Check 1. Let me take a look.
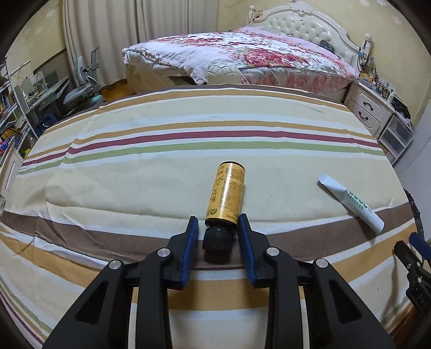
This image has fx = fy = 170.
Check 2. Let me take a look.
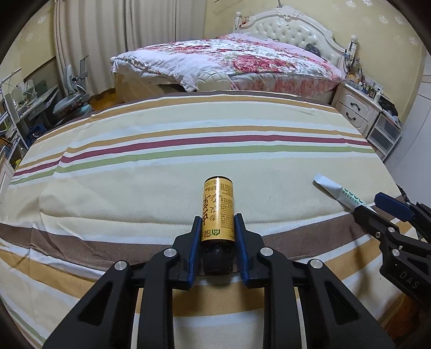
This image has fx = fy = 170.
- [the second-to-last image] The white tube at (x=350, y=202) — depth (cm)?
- Approximately 12.3 cm.
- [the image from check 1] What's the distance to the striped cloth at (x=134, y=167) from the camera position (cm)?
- The striped cloth at (x=134, y=167) sits about 15.9 cm away.
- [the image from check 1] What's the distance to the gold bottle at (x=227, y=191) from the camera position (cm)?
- Looks like 11.9 cm.
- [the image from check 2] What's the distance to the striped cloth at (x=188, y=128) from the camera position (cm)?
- Looks like 20.4 cm.
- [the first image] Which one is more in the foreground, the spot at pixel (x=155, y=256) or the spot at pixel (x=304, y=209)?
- Going with the spot at pixel (x=155, y=256).
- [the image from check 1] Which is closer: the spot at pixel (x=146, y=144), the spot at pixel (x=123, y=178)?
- Going with the spot at pixel (x=123, y=178).
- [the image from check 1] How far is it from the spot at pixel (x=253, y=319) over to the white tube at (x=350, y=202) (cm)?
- Around 13.7 cm.
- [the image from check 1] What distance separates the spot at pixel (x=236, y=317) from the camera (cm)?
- Estimated at 8.4 cm.
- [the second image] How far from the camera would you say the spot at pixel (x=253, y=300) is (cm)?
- Close to 9.1 cm.
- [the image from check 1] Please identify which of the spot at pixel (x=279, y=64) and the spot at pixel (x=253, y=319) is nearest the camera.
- The spot at pixel (x=253, y=319) is closer to the camera.
